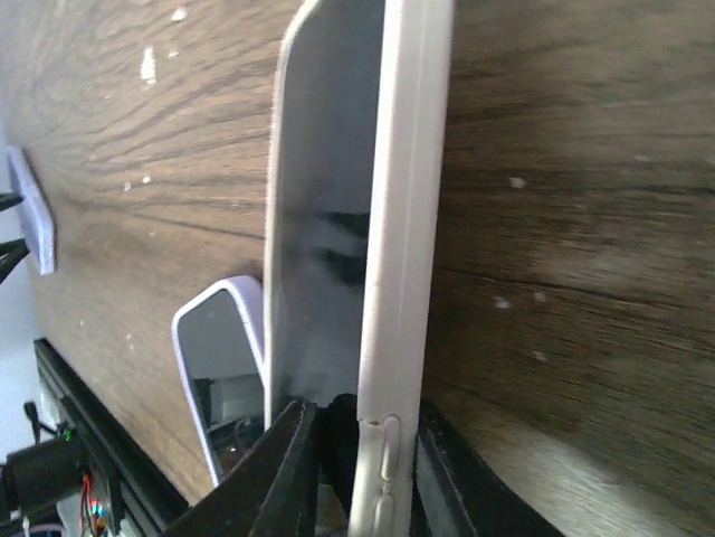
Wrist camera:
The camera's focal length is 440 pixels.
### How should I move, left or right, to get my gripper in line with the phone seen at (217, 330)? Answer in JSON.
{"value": "left"}

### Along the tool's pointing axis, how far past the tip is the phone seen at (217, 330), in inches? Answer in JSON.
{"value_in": 3.1}

